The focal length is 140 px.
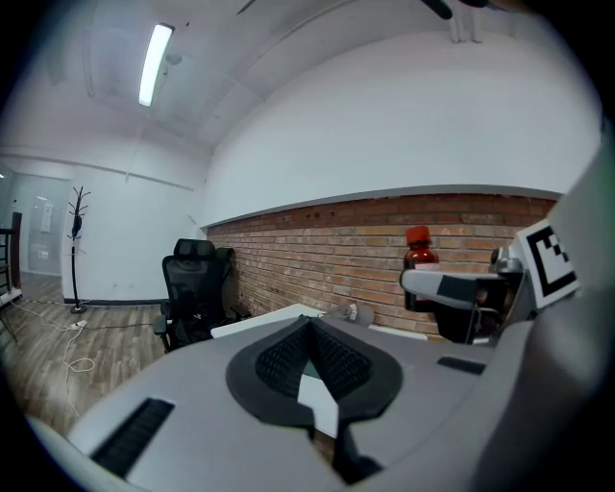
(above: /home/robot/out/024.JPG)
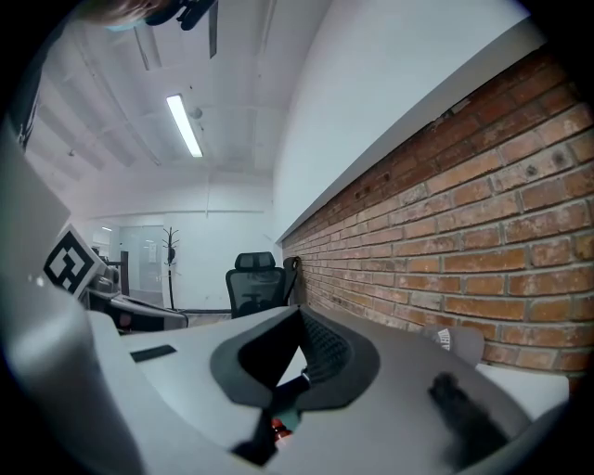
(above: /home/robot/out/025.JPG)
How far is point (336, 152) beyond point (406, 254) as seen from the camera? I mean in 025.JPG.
170 millimetres.
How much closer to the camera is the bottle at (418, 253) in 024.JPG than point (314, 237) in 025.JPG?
1101 millimetres.
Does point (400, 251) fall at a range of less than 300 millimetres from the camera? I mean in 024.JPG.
No.
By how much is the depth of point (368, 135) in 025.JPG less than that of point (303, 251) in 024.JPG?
624 millimetres.
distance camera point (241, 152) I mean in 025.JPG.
2533 millimetres.
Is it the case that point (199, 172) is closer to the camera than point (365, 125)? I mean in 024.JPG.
No.
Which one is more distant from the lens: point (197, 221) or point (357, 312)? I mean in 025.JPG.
Point (197, 221).
